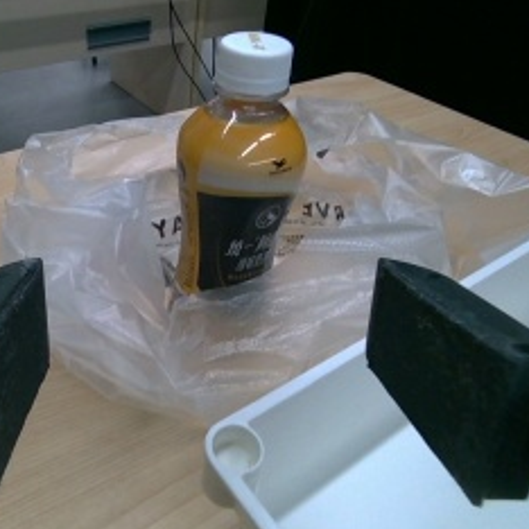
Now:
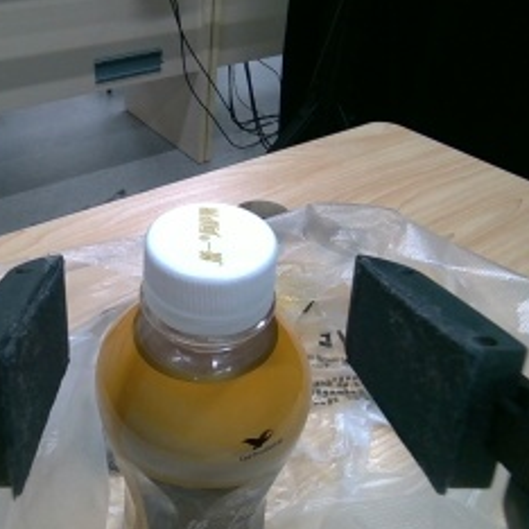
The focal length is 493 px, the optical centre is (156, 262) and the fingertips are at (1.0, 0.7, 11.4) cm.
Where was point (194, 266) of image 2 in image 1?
[250, 50]
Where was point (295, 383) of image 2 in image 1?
[298, 139]
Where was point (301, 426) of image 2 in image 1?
[302, 167]
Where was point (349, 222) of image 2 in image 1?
[327, 110]
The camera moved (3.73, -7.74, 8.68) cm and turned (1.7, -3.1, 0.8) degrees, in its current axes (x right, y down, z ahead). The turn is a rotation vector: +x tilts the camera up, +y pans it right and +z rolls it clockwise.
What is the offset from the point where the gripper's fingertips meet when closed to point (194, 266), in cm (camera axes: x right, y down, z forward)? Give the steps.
Same point in image 1: (250, 50)
Lens distortion: small
Without the rotation = (250, 50) rotated by (-1.7, 3.1, -0.8) degrees = (274, 63)
Parallax in y = 63 - 266 = -203 px
Pixels from centre = 63 - 262 = -199 px
Depth = (focal length * move down - pixels from centre * move ahead) / parallax = (493 * (-7.74) - (-199) * 8.68) / (-203) = (-3815.82 - (-1727.32)) / (-203) = -2088.5 / (-203) = 10.3 cm
Right of the camera = (x - centre x) * depth / focal length = (194 - 156) * 10.3 / 493 = 0.8 cm
Down from the camera = (y - centre y) * depth / focal length = (266 - 262) * 10.3 / 493 = 0.1 cm
Offset = (right, down, depth) - fingertips = (0.8, 0.1, 10.3) - (1.0, 0.7, 11.4) = (-0.2, -0.6, -1.1) cm
Between the fingers? yes
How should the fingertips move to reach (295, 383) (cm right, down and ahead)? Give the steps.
Same point in image 1: (298, 139)
Lens distortion: small
Without the rotation = (298, 139) rotated by (-1.7, 3.1, -0.8) degrees = (325, 150)
Parallax in y = 150 - 383 = -233 px
Pixels from centre = 150 - 262 = -112 px
Depth = (focal length * move down - pixels from centre * move ahead) / parallax = (493 * (-7.74) - (-112) * 8.68) / (-233) = (-3815.82 - (-972.16)) / (-233) = -2843.66 / (-233) = 12.2 cm
Right of the camera = (x - centre x) * depth / focal length = (295 - 156) * 12.2 / 493 = 3.4 cm
Down from the camera = (y - centre y) * depth / focal length = (383 - 262) * 12.2 / 493 = 3.0 cm
Offset = (right, down, depth) - fingertips = (3.4, 3.0, 12.2) - (1.0, 0.7, 11.4) = (2.4, 2.3, 0.8) cm
Between the fingers? no
